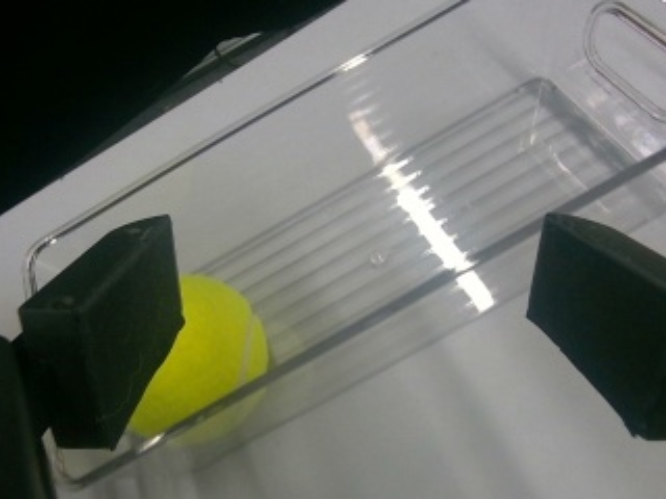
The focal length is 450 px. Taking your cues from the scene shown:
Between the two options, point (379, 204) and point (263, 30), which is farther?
point (263, 30)

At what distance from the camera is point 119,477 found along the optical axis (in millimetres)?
210

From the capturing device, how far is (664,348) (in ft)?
0.221

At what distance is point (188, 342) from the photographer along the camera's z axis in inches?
6.37

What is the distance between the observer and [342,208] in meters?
0.239

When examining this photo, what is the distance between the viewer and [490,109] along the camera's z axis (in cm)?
23.9

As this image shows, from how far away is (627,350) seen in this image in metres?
0.074

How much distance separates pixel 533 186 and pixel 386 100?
0.083 m

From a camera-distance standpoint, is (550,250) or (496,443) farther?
(496,443)

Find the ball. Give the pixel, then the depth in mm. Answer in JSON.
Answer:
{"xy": [211, 348], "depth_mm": 164}

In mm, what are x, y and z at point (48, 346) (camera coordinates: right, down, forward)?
(-41, 14, 64)

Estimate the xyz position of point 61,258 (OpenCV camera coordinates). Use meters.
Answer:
(-0.115, 0.004, 0.188)

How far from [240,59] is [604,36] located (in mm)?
1263

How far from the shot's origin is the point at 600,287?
0.079m

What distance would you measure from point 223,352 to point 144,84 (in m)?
1.272

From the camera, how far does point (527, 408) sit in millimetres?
183

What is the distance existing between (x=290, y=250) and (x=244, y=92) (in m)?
0.129

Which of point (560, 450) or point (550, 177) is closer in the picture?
point (560, 450)

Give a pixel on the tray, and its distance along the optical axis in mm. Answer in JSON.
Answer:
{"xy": [506, 213], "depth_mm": 216}
